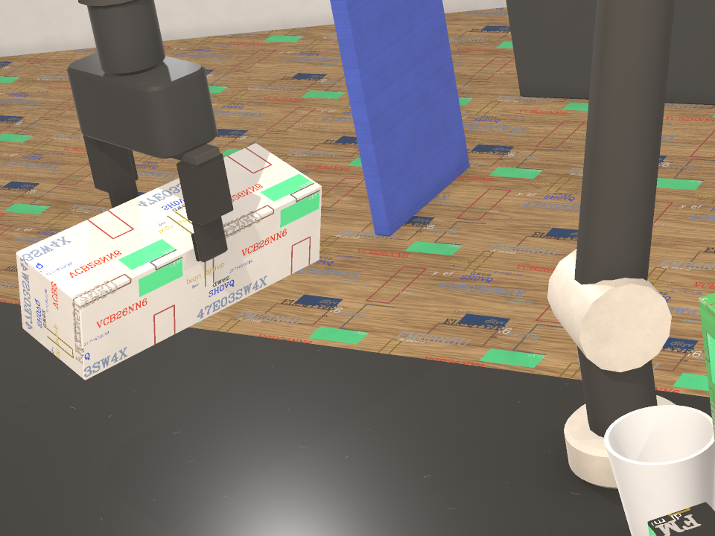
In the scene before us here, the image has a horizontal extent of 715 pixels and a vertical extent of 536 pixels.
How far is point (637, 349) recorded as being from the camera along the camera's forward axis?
136.8 cm

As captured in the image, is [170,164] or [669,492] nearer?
[669,492]

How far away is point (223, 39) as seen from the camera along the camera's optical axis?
16.620 feet

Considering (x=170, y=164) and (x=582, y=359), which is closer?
(x=582, y=359)

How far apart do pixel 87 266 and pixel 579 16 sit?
9.781ft

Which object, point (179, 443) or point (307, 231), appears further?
point (179, 443)

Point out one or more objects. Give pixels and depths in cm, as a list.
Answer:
- box (154, 268): 123.6 cm

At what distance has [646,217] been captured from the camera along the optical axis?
134.4 cm

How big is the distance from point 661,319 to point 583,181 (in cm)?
11.8

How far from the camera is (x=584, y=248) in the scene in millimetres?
1360

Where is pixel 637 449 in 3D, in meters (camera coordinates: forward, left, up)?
(1.331, -0.202, -0.131)

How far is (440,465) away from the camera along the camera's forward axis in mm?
1491

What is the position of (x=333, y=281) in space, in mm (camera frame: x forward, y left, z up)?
(3564, 47, -25)

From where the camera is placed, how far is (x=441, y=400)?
158.6 cm

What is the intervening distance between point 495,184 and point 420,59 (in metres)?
0.315

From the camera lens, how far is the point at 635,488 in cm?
127.9

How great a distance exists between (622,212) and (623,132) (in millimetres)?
61

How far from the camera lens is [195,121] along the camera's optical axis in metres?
1.217
